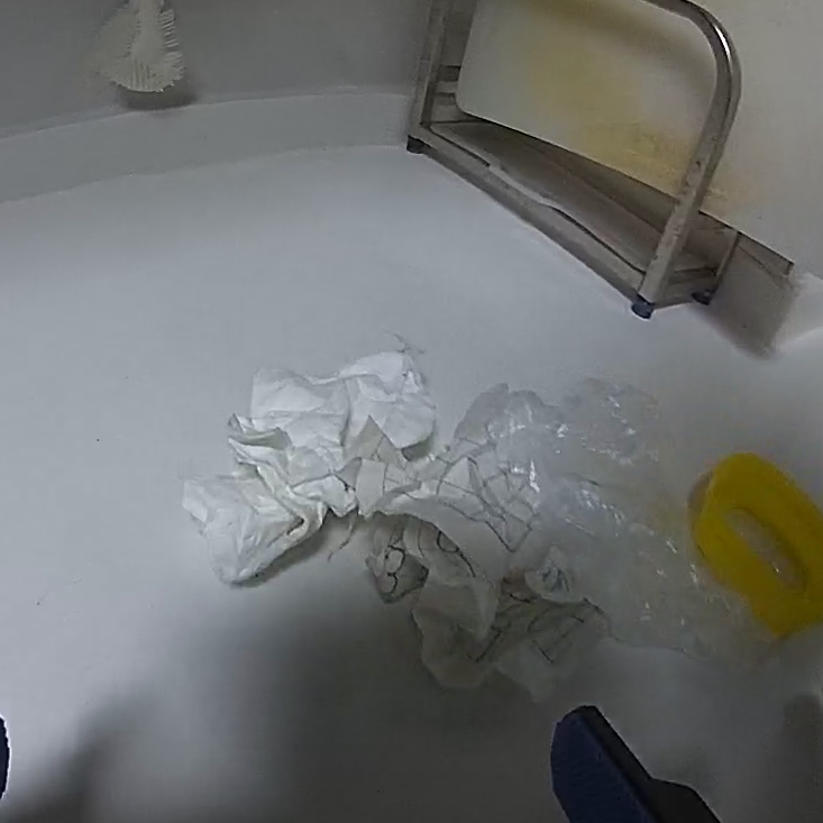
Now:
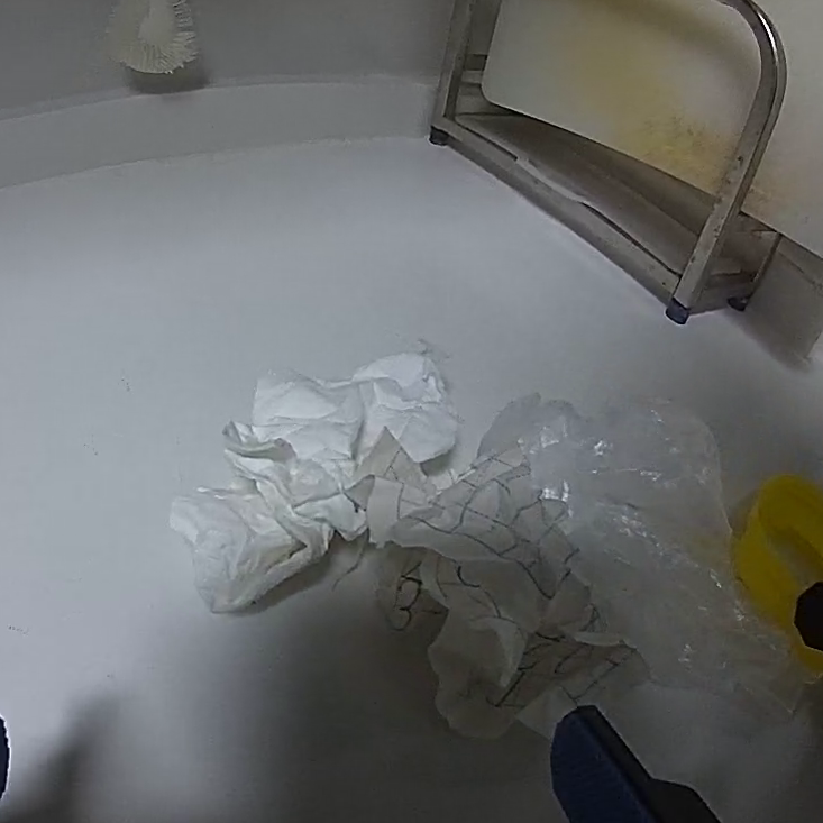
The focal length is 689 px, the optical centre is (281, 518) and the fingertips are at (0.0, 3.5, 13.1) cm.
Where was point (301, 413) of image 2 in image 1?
[294, 406]
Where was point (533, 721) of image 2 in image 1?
[508, 670]
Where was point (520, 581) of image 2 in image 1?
[488, 539]
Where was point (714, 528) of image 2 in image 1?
[671, 501]
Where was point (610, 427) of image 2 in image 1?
[571, 412]
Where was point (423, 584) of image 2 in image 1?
[407, 551]
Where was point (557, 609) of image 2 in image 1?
[519, 559]
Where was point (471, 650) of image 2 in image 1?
[450, 608]
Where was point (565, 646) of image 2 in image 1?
[536, 606]
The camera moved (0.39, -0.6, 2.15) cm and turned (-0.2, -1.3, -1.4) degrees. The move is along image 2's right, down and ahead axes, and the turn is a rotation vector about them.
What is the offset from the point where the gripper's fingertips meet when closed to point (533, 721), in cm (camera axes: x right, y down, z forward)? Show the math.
Match in image 1: (508, 670)
Lens distortion: too large to triangulate
Estimated depth ≈ 14.3 cm
Right of the camera ≈ 5.7 cm
Down from the camera ≈ 4.6 cm
From the fingertips = (right, down, depth) − fingertips = (5.7, 4.6, 14.3) − (0.0, 3.5, 13.1) = (5.7, 1.1, 1.2) cm
Is that point where the fingertips would close? no
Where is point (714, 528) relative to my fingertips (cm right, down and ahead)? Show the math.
Match in image 1: (671, 501)
Lens distortion: too large to triangulate
Estimated depth ≈ 17.0 cm
Right of the camera ≈ 12.5 cm
Down from the camera ≈ 0.3 cm
From the fingertips = (right, down, depth) − fingertips = (12.5, 0.3, 17.0) − (0.0, 3.5, 13.1) = (12.5, -3.2, 3.9) cm
Is that point where the fingertips would close? no
